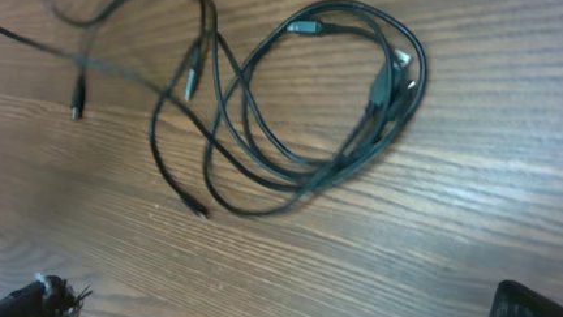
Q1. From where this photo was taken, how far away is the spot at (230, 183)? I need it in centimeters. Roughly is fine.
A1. ~35 centimeters

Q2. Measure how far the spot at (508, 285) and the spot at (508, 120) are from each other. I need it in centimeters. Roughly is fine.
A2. ~20 centimeters

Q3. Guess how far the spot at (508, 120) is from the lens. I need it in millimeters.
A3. ~259 millimeters

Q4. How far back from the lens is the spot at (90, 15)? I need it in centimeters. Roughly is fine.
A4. ~47 centimeters

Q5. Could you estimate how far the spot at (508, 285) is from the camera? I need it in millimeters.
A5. ~91 millimeters

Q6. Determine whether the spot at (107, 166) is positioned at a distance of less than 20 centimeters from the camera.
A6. No

